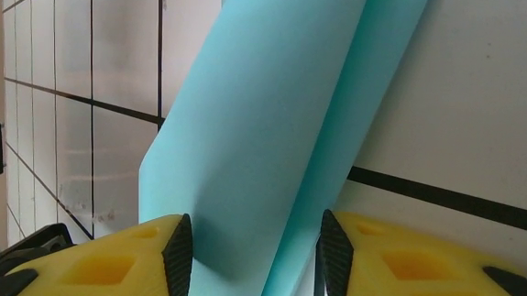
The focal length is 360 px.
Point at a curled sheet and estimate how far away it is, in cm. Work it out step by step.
Pixel: (227, 158)
Edges: (204, 44), (370, 120)
Span in pixels = √((370 - 204)² + (120 - 44)²) = 183 px
Real span ≈ 4.7 cm
Depth = focal length × real span / span in pixels = 360 × 4.7 / 183 = 9.2 cm
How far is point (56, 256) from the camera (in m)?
0.070
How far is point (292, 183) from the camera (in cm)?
9.4
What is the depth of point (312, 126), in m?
0.090
